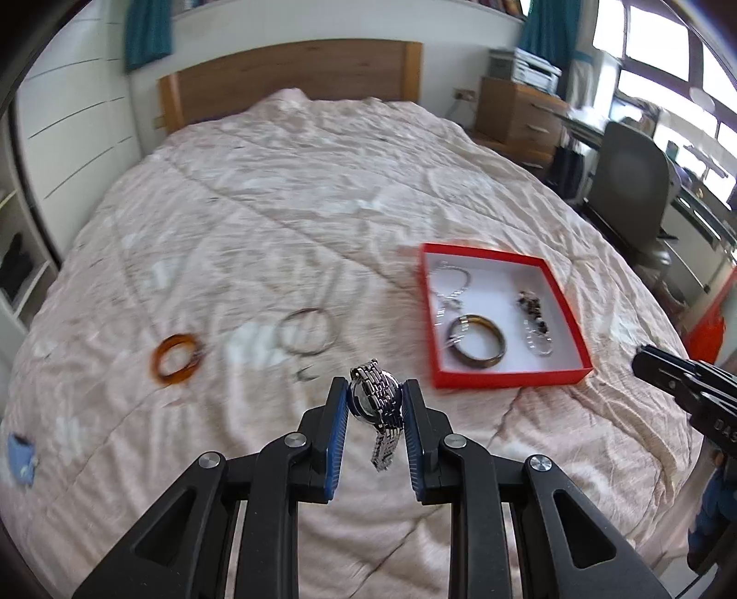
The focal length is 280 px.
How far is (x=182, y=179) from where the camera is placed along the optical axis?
666 millimetres

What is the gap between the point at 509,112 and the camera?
4.025 feet

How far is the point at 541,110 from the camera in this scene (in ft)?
3.870

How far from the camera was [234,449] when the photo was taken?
0.231 metres

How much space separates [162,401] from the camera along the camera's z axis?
24.6 cm

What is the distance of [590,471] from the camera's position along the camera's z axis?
0.203 meters

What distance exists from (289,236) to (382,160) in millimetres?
439

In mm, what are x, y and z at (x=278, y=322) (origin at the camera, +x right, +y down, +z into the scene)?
(-117, 11, 333)

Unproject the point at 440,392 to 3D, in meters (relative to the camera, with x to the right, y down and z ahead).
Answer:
(0.068, 0.081, 0.280)

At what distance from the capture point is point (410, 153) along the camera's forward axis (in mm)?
782

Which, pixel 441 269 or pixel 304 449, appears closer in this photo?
pixel 304 449

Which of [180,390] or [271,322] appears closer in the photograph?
[180,390]

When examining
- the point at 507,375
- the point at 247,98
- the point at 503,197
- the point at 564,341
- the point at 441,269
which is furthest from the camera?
the point at 247,98

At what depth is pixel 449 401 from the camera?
0.274 m

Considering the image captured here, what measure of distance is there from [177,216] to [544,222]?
823 mm

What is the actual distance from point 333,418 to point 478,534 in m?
0.060

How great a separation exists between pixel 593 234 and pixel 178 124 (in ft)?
6.650

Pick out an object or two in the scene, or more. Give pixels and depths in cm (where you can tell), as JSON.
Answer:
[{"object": "dark bangle", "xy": [479, 346]}, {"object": "red box", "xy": [506, 379], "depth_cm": 26.7}, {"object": "metal-link wristwatch", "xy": [376, 396], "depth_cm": 10.8}, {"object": "silver chain", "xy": [454, 284]}, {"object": "amber bangle", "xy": [177, 358]}, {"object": "bed", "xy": [322, 194], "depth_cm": 55.2}]
